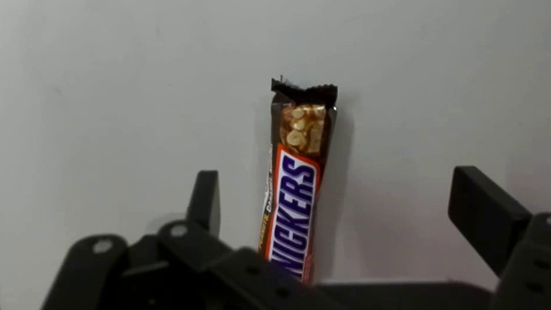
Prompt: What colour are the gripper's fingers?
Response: Black

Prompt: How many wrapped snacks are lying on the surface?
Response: There is one wrapped snack.

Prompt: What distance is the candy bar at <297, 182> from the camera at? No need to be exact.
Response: 22 centimetres

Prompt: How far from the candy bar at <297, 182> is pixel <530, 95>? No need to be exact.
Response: 13 centimetres

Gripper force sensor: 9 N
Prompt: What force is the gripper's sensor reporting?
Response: 9 N

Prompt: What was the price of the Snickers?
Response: Can't tell from the photo

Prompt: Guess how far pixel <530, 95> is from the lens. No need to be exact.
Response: 23 centimetres

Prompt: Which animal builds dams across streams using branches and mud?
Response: The beaver builds dams across streams.

